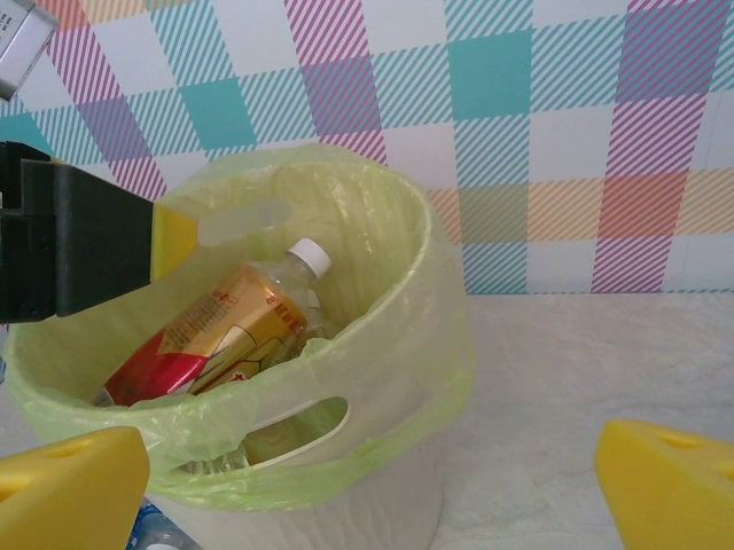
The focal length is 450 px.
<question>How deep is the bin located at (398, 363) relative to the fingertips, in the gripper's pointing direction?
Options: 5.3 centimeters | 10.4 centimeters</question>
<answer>10.4 centimeters</answer>
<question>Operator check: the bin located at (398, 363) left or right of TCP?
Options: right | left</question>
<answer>right</answer>
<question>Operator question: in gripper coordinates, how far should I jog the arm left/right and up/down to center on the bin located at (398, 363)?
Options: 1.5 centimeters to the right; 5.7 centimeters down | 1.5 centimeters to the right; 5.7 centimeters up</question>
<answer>1.5 centimeters to the right; 5.7 centimeters down</answer>
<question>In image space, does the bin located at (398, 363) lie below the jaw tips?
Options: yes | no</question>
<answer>no</answer>
